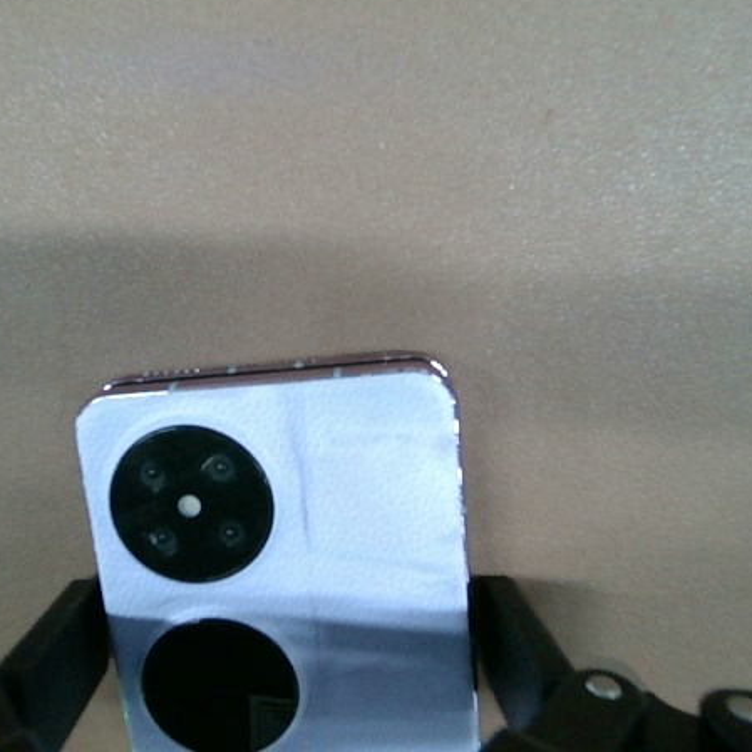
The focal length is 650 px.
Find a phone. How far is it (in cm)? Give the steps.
Location: (275, 504)
Edges: (101, 574), (464, 550)
Span in the image = sqrt((464 - 101)**2 + (574 - 550)**2) = 364 px
Actual span ~ 6.9 cm
Distance = focal length * actual span / span in the image = 650 * 6.9 / 364 = 12.3 cm
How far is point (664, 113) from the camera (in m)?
0.12
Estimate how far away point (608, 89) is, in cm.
12.0
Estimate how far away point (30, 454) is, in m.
0.14
